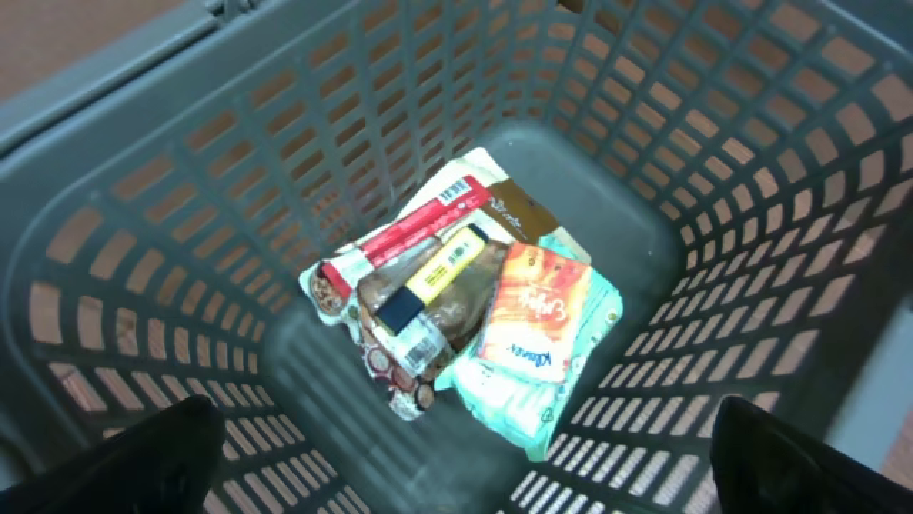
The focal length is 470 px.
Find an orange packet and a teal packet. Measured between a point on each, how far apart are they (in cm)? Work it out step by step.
Orange packet: pixel (539, 297), depth: about 28.1 cm
Teal packet: pixel (515, 404), depth: about 28.0 cm
Gap across the image: about 6.6 cm
Depth gap = 28.1 - 28.0 = 0.1 cm
Distance = sqrt(gap across the image^2 + depth gap^2) = sqrt(6.6^2 + 0.1^2) = 6.6 cm
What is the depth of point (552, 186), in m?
0.458
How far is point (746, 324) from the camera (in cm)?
26.1
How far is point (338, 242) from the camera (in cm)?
38.4
